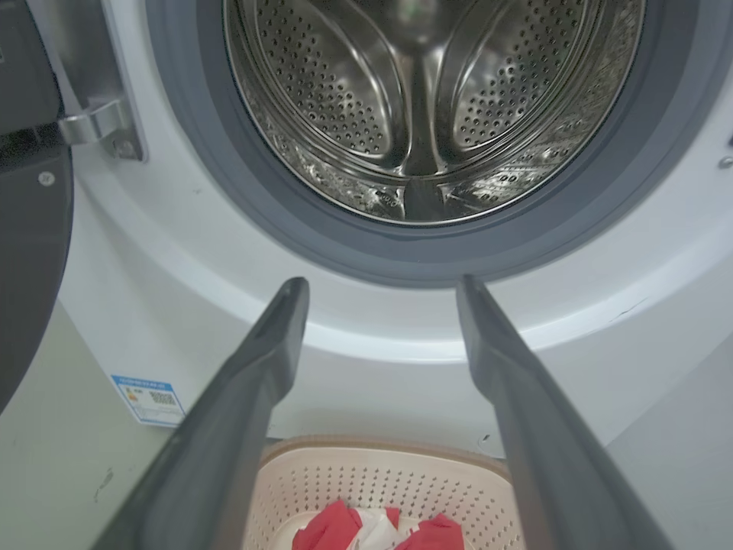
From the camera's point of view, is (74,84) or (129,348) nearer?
(74,84)

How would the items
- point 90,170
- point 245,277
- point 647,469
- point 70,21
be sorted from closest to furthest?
point 70,21 → point 90,170 → point 245,277 → point 647,469

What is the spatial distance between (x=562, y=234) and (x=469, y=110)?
1.288ft

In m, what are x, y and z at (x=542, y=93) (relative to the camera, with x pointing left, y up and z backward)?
(-0.276, 0.286, -0.566)

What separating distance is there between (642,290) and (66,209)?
0.42 meters

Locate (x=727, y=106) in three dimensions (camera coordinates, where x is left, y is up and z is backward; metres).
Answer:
(-0.222, 0.104, -0.208)

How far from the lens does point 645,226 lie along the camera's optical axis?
0.884 feet

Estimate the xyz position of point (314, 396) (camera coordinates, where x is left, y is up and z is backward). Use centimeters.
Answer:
(5.7, -13.2, -41.9)

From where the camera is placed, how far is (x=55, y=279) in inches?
9.72

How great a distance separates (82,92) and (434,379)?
0.36 m

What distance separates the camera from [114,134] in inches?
10.07

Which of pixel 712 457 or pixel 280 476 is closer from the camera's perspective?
pixel 280 476

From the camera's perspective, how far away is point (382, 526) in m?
0.42

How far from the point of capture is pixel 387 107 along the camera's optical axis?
0.60m

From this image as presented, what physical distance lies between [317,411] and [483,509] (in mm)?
212

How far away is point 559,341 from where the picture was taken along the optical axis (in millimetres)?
329

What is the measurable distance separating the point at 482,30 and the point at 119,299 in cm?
55.9

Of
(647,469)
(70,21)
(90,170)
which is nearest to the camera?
(70,21)

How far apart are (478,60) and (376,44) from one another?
0.15 metres

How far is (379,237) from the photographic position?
1.152ft

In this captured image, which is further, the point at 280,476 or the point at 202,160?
the point at 280,476

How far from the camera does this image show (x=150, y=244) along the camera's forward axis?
0.999 feet

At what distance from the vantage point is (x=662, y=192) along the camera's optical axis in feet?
0.82
